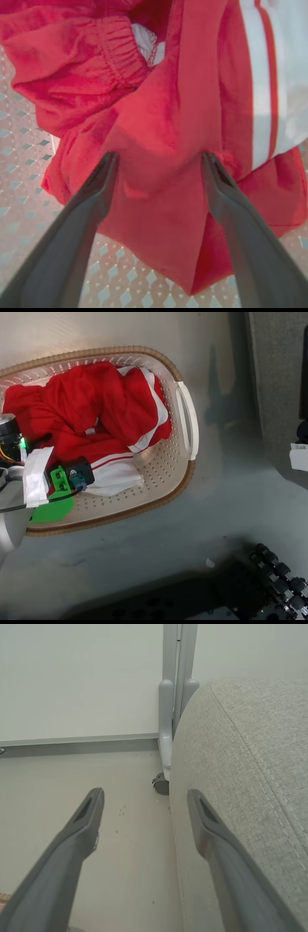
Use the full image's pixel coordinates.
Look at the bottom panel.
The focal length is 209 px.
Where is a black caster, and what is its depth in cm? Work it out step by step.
Location: (159, 784)
Opposite edges: (160, 773), (160, 794)
Apparent size = 794 - 773 = 21 px
Real size ≈ 5.6 cm
Distance = focal length * real size / apparent size = 209 * 5.6 / 21 = 55.7 cm
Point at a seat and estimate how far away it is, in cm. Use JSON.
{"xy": [291, 773], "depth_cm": 13.9}
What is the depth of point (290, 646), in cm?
48.8
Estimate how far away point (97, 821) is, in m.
0.093
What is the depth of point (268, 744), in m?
0.164
